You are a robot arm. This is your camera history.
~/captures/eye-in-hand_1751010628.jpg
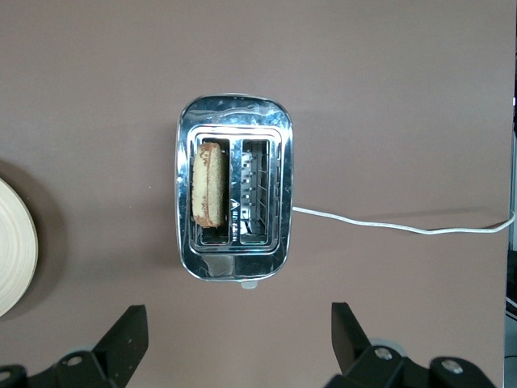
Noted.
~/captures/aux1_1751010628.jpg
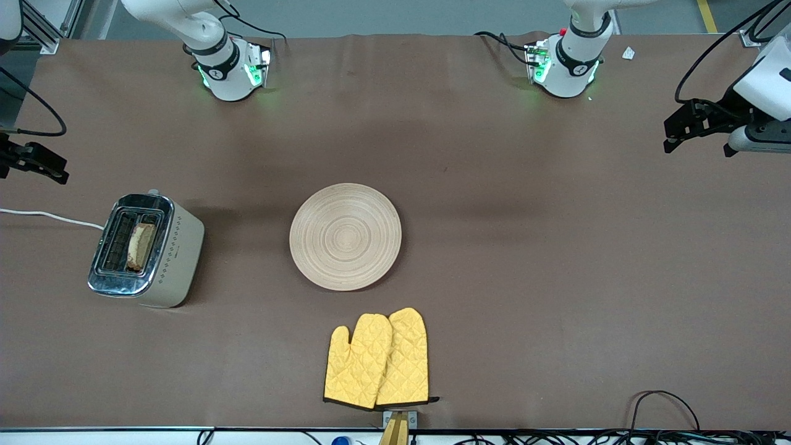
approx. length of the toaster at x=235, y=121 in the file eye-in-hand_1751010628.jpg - 247 millimeters
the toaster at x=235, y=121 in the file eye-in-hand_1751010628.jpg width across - 155 millimeters
